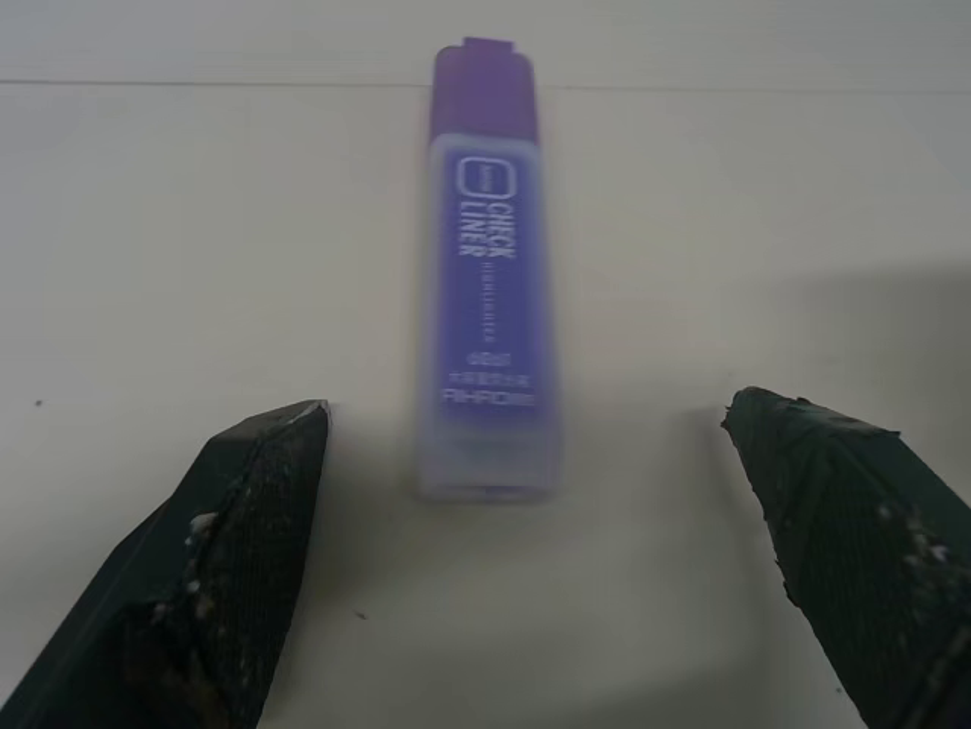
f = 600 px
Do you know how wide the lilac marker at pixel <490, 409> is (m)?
0.020
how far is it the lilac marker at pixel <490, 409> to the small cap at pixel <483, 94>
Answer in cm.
7.9
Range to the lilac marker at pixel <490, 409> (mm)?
91
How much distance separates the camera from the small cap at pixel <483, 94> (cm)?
13.3
